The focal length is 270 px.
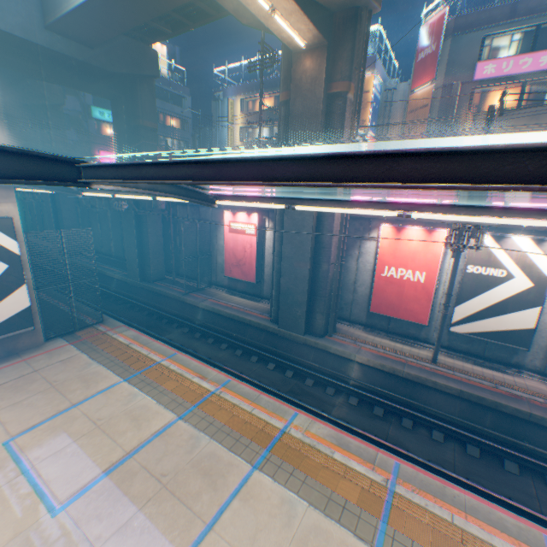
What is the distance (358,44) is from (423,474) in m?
14.7

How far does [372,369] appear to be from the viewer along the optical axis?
12156 mm

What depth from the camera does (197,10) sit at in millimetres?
13961

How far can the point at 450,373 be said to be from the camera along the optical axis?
36.9ft

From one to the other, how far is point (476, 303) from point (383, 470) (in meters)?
7.98

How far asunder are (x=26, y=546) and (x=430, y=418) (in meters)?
11.5

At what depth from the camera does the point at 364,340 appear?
13.6 metres

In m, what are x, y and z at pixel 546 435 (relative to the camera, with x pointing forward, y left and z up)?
(9.20, -9.19, -5.45)

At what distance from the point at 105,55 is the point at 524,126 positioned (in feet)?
84.4

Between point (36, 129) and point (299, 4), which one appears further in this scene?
point (36, 129)

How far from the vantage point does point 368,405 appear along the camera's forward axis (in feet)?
36.1

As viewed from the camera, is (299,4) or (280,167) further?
(299,4)

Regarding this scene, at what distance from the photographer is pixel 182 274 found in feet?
73.0

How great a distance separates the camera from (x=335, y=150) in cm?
1155

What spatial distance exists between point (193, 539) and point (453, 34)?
28863 mm

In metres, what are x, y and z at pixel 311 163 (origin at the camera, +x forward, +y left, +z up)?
(2.39, -0.33, 0.96)

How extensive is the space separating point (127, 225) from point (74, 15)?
37.8 feet

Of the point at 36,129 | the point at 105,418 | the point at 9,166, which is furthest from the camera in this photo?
the point at 36,129

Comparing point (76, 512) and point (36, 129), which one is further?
point (36, 129)

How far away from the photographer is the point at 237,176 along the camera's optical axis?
2848mm

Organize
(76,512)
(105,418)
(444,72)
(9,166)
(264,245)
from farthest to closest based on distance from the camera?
(444,72), (264,245), (105,418), (76,512), (9,166)

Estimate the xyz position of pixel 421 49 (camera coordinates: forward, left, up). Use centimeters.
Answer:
(2097, -1137, 1714)

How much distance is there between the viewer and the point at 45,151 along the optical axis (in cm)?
2544
